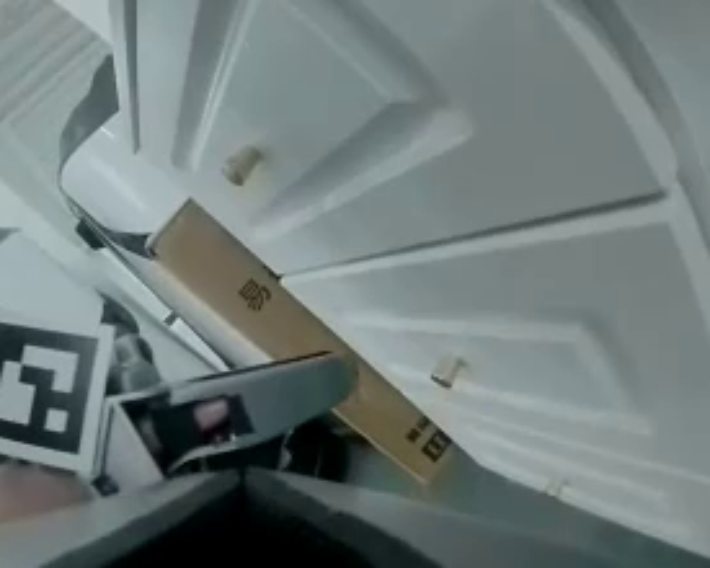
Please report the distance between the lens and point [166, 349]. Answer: 79.4 centimeters
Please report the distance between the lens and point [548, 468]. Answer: 40.4 centimeters
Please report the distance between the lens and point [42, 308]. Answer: 61.7 centimeters
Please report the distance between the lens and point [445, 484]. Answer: 70.9 centimeters
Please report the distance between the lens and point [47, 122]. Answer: 241.4 centimeters
